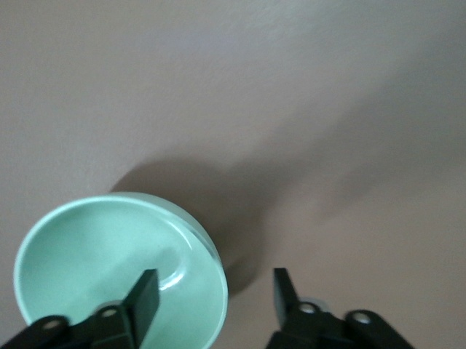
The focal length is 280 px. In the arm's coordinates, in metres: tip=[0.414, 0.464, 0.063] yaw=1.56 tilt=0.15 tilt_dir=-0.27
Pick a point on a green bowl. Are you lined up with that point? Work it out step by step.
Green bowl: pixel (95, 270)
Going straight down, the gripper lands at: (217, 270)
Offset right in the image ≈ -0.094 m
Offset up in the image ≈ -0.022 m
Image right, in the arm's axes = (cos(yaw), sin(yaw)) = (cos(1.56), sin(1.56)) = (0.011, 1.000)
Image up, in the arm's axes = (-sin(yaw), cos(yaw)) = (-1.000, 0.011)
Move = offset right × image right + offset up × image up = -0.094 × (0.011, 1.000) + (-0.022) × (-1.000, 0.011) = (0.021, -0.094) m
New position = tip + move = (0.414, 0.464) + (0.021, -0.094) = (0.435, 0.370) m
Length of the move = √(0.021² + (-0.094)²) = 0.096 m
Lined up (within 0.02 m)? 0.096 ≥ 0.02, so no
